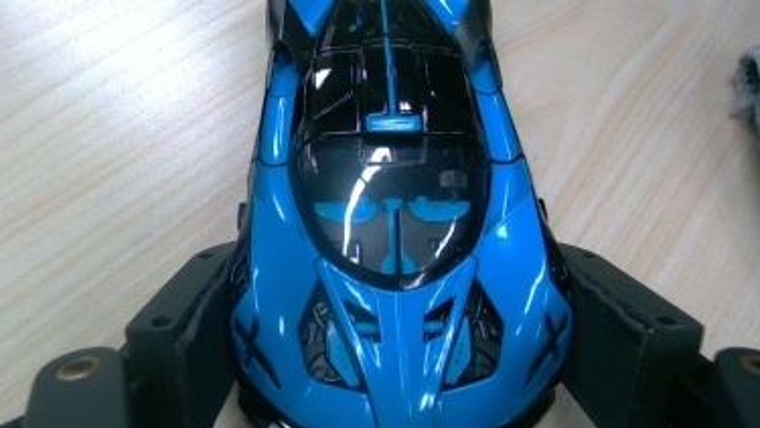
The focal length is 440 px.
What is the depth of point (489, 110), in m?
0.10
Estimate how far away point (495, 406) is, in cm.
7.3
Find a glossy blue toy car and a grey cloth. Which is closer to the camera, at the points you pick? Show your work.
Glossy blue toy car: at (400, 278), depth: about 7.8 cm
Grey cloth: at (752, 102), depth: about 14.1 cm
Compare the depths: 7.8 < 14.1
Closer to the camera: glossy blue toy car
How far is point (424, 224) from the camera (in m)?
0.08
